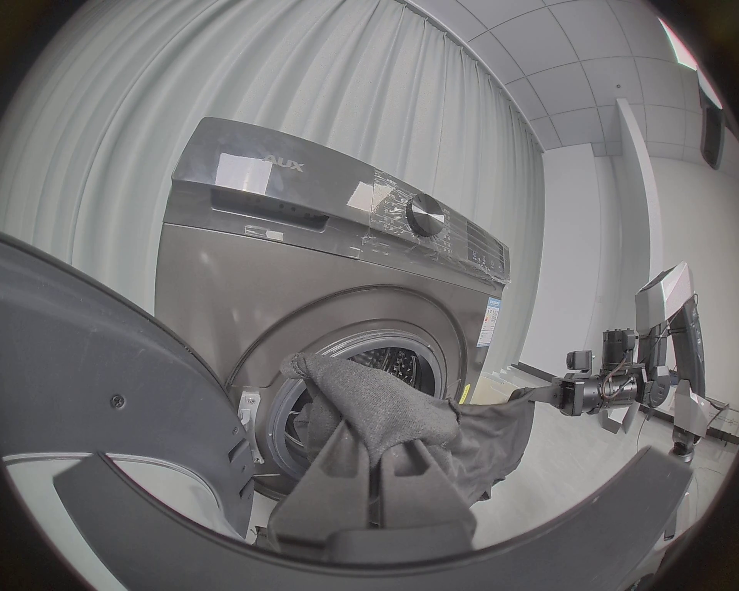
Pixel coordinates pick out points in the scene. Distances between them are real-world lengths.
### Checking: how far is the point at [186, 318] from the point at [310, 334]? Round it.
5 inches

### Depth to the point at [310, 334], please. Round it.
9 inches

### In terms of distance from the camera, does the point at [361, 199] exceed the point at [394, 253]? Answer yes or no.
no

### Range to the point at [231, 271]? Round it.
7 inches

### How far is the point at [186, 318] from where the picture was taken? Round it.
6 inches

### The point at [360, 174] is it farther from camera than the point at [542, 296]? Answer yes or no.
no

